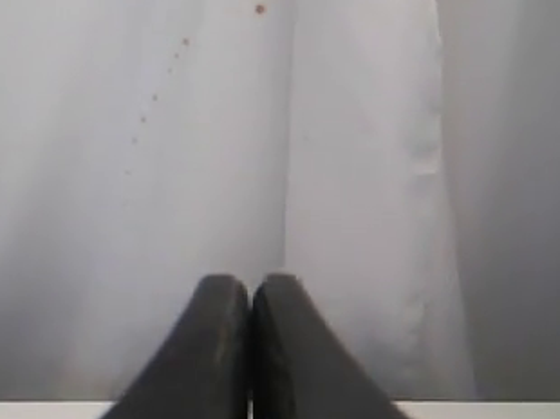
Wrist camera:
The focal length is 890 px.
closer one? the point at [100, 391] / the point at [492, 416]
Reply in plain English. For the point at [100, 391] versus the point at [492, 416], closer to the camera is the point at [492, 416].
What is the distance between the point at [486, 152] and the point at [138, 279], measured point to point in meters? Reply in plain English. Measured point to point, the point at [486, 152] and the point at [138, 279] are 0.367 m apart.
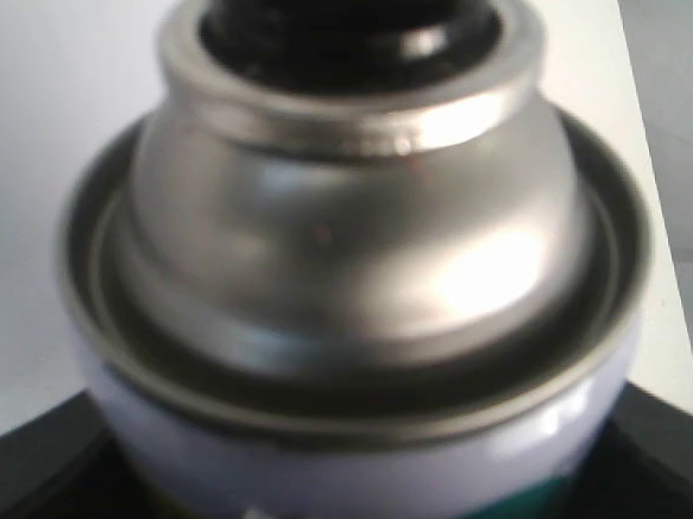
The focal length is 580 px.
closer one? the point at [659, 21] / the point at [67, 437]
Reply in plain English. For the point at [659, 21] versus the point at [67, 437], closer to the camera is the point at [67, 437].
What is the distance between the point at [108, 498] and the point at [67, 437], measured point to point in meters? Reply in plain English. Measured point to point, the point at [108, 498] and the point at [67, 437] are 0.010 m apart.
